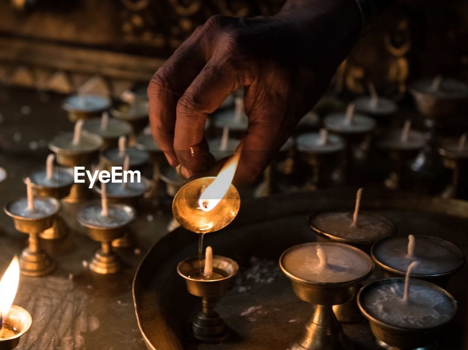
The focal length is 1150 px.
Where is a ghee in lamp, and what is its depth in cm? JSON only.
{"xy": [408, 303], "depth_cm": 67.6}
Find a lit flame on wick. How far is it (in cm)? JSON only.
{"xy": [5, 294], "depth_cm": 71.0}
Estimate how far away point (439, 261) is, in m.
0.73
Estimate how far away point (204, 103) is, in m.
0.73
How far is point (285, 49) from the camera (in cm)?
76.9
